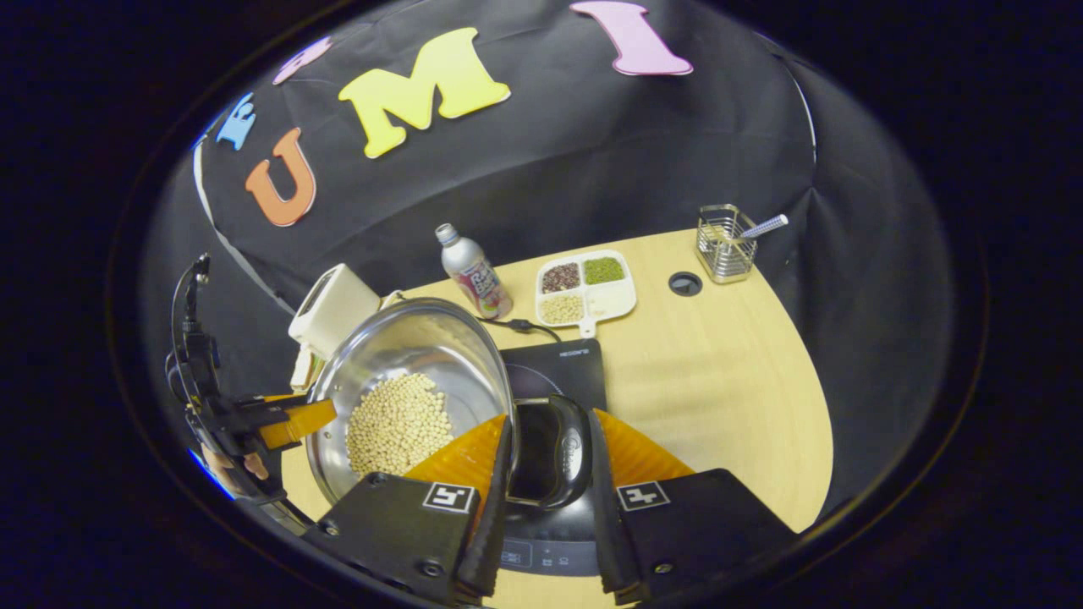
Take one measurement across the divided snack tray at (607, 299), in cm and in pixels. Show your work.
Actual span ≈ 16.0 cm
Edges: (535, 306), (633, 285)
Apparent span = √((633 - 535)² + (306 - 285)²) = 100 px
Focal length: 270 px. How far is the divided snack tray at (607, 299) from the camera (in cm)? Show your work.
Depth = focal length · actual span / apparent span = 270 · 16.0 / 100 = 43.2 cm
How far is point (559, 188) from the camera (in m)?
0.538
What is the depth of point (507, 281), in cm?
53.7
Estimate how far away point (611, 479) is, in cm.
7.5
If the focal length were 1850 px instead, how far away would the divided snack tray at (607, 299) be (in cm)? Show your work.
Depth = focal length · actual span / apparent span = 1850 · 16.0 / 100 = 296.0 cm
